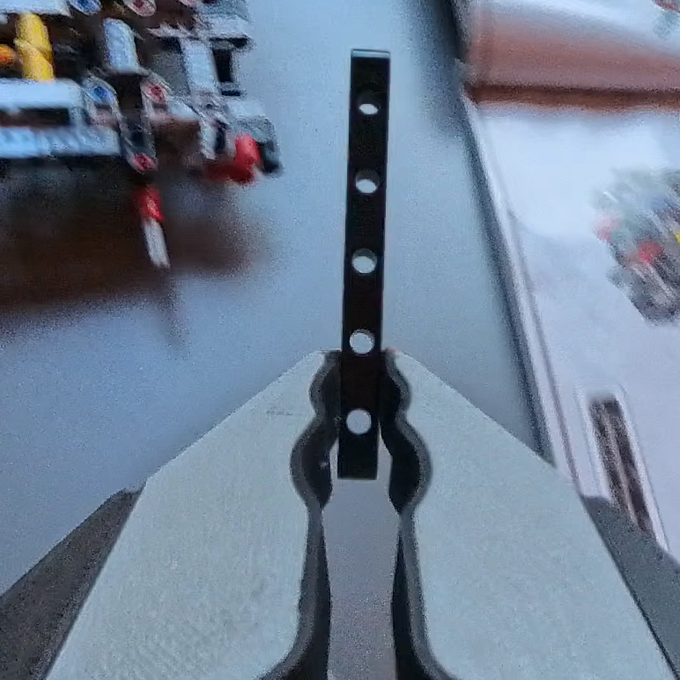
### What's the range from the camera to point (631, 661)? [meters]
0.068

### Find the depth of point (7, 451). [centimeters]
19.9

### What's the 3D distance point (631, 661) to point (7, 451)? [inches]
7.1

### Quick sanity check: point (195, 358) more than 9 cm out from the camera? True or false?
true

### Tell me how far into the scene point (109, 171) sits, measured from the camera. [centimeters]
25.9

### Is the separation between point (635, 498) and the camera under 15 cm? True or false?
false

